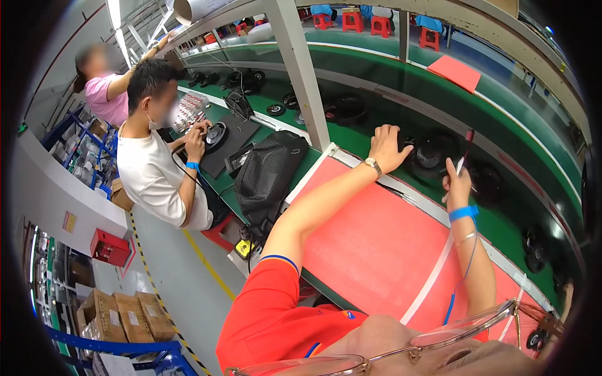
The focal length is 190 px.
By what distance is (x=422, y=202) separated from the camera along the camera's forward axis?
0.413 m

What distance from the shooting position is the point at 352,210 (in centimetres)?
44.7

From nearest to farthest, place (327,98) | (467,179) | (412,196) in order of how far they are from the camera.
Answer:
1. (467,179)
2. (412,196)
3. (327,98)

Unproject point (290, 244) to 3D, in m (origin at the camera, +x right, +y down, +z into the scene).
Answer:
(-0.024, 0.089, 0.321)

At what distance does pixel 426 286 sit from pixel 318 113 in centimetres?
48.0

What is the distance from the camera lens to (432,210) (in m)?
0.398

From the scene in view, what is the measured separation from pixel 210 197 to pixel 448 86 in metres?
1.208

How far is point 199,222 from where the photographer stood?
0.765 meters

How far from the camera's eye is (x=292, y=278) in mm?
270

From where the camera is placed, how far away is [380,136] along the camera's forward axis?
0.417 m

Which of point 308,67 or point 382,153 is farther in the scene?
point 382,153

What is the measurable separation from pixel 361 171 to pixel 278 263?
239mm

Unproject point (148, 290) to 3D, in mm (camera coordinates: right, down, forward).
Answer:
(-1556, 975, 1249)

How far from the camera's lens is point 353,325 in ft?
0.805

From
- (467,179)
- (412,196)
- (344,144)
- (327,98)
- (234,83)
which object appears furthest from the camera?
(234,83)

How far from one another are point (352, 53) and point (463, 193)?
98.5 centimetres

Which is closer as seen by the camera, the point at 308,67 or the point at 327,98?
the point at 308,67

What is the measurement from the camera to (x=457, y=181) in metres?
0.311

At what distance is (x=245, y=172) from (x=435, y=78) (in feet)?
3.108

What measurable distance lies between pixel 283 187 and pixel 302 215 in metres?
0.169

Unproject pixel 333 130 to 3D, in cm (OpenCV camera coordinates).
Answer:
(9.3, -20.0, 58.4)

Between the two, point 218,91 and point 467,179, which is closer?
point 467,179

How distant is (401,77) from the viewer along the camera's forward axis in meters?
0.804
